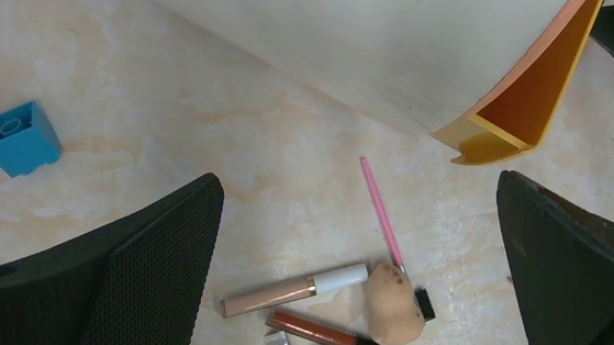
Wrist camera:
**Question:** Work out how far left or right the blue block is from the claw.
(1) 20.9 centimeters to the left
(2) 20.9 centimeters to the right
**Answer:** (1) 20.9 centimeters to the left

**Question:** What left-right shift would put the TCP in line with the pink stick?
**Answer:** 0.5 centimeters to the right

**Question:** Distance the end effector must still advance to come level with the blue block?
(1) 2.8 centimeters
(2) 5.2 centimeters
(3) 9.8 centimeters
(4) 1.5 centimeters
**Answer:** (3) 9.8 centimeters

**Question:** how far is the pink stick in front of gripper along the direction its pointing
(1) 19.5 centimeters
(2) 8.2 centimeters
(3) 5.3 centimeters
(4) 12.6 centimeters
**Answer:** (4) 12.6 centimeters

